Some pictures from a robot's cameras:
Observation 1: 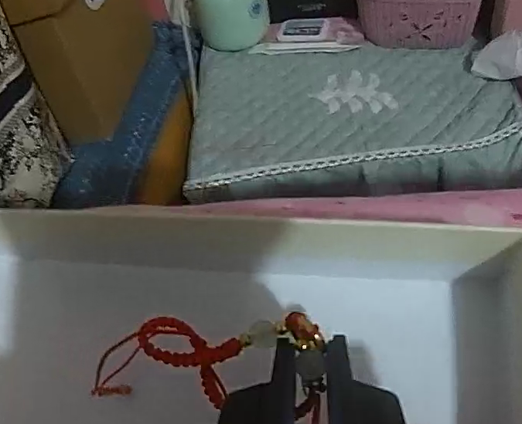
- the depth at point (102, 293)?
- 16.5 centimeters
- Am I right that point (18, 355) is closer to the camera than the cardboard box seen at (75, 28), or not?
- Yes
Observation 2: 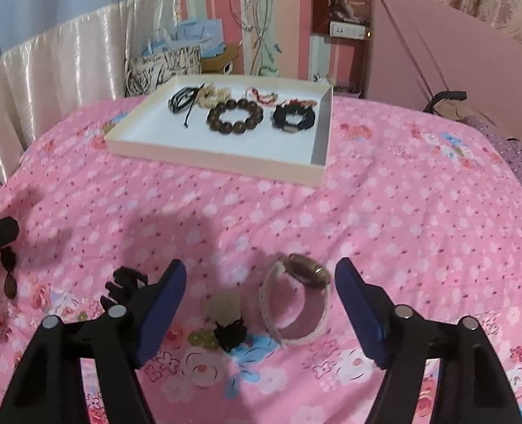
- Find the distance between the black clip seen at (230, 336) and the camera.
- 17.8 centimeters
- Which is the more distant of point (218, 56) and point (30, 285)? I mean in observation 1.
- Point (218, 56)
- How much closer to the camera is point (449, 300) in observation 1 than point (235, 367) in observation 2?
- 2.8 centimeters
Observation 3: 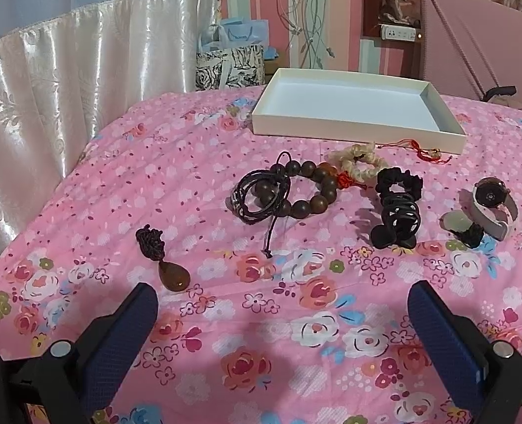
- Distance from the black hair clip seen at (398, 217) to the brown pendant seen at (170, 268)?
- 21.1 centimeters
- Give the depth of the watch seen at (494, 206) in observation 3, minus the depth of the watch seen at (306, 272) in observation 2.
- 10.0 centimeters
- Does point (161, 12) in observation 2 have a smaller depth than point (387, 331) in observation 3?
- No
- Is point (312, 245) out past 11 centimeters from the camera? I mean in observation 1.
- Yes
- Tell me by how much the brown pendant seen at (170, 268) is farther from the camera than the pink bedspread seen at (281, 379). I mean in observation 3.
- 7.9 centimeters
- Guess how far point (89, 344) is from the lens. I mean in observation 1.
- 15.7 centimeters
